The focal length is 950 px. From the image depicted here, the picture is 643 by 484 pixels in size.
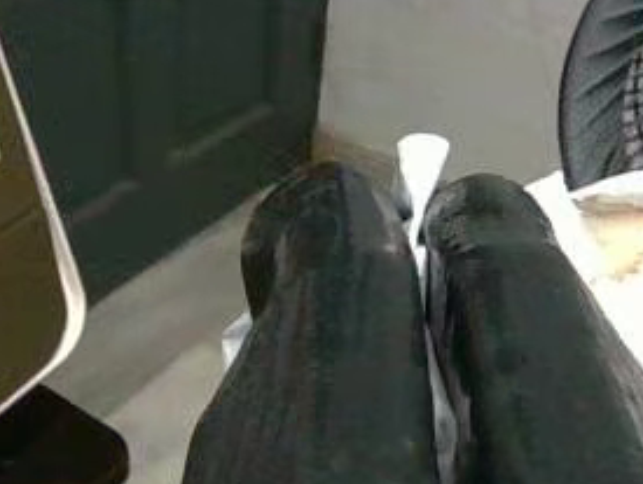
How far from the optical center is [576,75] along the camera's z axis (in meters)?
0.499

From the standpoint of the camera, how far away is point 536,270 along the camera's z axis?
7.5cm

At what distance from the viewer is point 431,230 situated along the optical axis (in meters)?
0.092

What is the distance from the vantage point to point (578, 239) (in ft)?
0.367

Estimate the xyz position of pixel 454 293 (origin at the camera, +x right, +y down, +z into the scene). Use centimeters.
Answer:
(1.1, 0.4, 7.7)

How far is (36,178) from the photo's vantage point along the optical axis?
0.475 meters

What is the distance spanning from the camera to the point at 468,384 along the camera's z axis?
67 millimetres

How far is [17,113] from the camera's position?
0.461 meters

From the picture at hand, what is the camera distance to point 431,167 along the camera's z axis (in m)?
0.100

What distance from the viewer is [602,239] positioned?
0.113 meters
